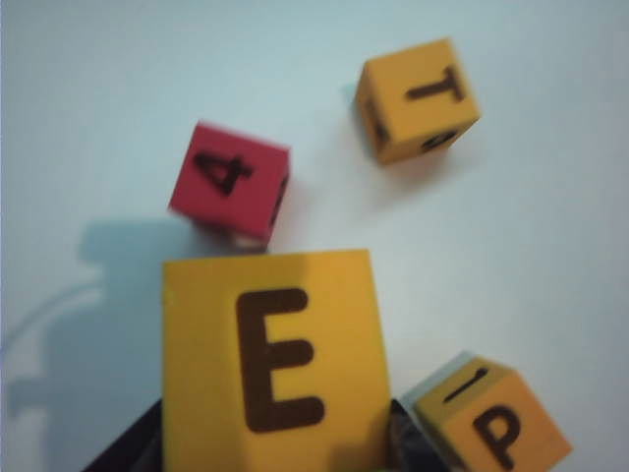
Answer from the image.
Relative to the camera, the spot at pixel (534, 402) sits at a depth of 22.6cm.
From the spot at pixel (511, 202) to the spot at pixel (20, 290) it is 30.6cm.
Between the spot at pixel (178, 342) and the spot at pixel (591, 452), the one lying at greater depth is the spot at pixel (591, 452).
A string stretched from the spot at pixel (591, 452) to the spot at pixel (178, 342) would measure 28.9cm.
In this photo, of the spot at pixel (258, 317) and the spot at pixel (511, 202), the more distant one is the spot at pixel (511, 202).
